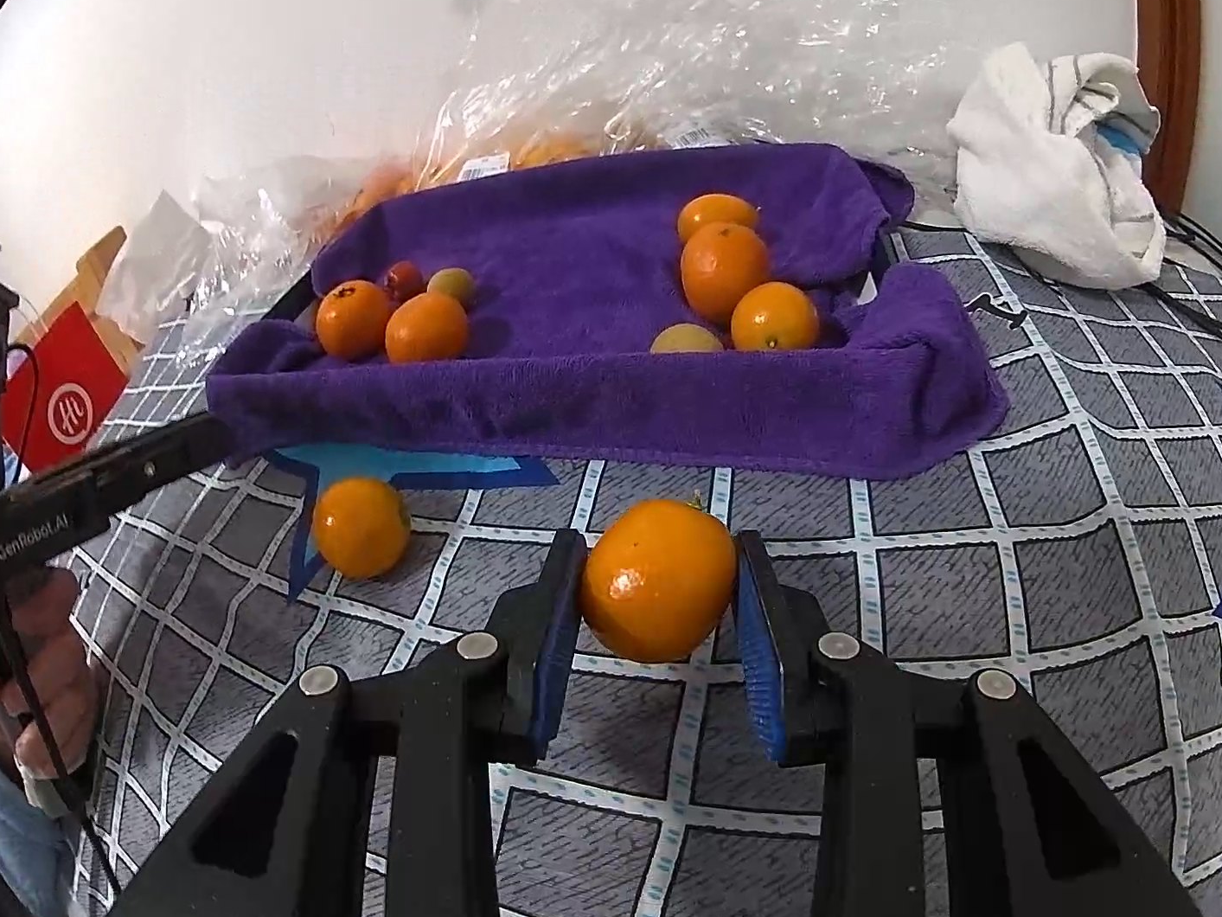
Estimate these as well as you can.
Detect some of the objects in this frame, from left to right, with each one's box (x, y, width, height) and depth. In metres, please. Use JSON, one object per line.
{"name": "clear plastic bag", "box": [177, 157, 205, 207], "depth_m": 0.352}
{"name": "purple towel", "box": [208, 145, 799, 333], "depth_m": 0.275}

